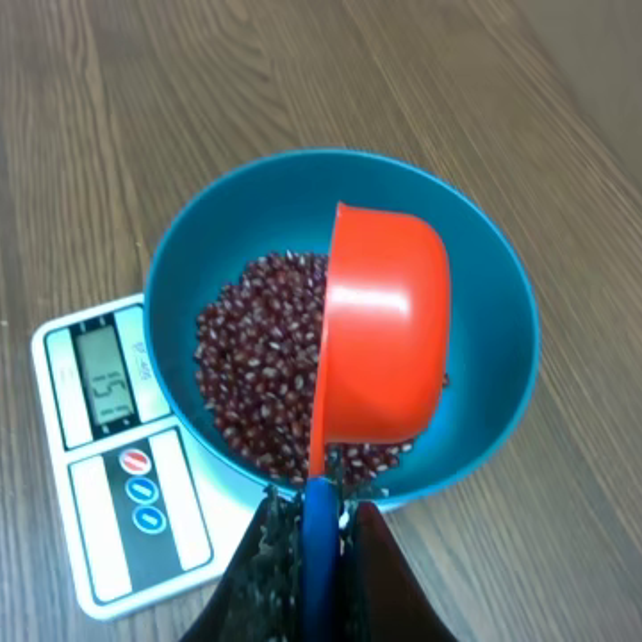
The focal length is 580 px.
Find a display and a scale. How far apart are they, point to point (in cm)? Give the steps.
Display: pixel (98, 348), depth: about 30.5 cm
Scale: pixel (157, 505), depth: about 27.3 cm
Gap in the image plane: about 8.3 cm
Depth gap = 30.5 - 27.3 = 3.2 cm
Straight-line distance = sqrt(gap in the image plane^2 + depth gap^2) = sqrt(8.3^2 + 3.2^2) = 8.9 cm
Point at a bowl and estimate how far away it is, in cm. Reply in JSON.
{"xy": [261, 213], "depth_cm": 29.2}
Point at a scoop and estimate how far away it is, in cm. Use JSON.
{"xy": [384, 345], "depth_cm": 12.9}
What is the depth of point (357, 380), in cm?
12.9
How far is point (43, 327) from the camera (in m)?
0.309
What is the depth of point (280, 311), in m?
0.289
